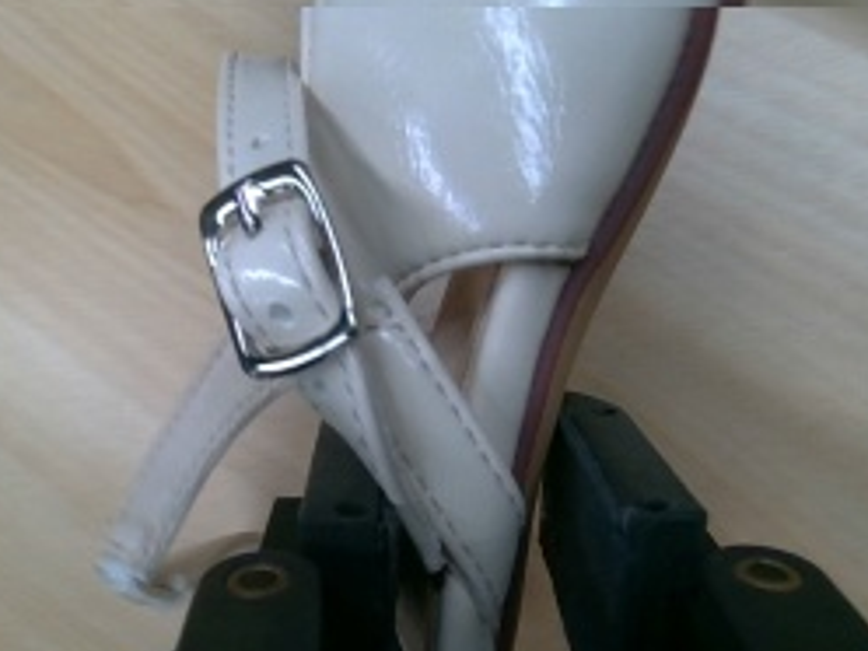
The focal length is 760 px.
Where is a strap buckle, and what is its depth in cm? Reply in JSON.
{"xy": [281, 180], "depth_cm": 6.7}
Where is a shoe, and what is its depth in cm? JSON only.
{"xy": [386, 183], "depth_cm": 7.2}
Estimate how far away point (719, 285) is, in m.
0.144
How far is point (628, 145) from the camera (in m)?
0.068
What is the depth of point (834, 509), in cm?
14.1
